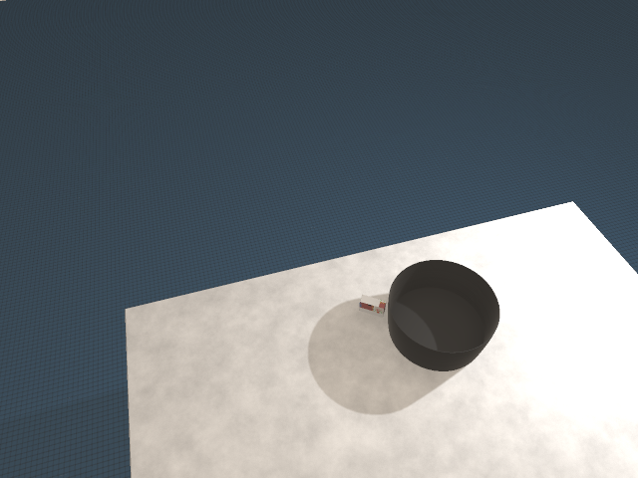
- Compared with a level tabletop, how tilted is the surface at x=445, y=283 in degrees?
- 83°
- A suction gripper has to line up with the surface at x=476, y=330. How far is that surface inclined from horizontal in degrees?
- 0°
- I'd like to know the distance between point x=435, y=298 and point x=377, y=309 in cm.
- 15 centimetres
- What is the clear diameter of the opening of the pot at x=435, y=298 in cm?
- 22 centimetres
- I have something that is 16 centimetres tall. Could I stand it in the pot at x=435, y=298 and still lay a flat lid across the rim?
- Nope
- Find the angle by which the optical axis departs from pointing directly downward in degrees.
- 40°
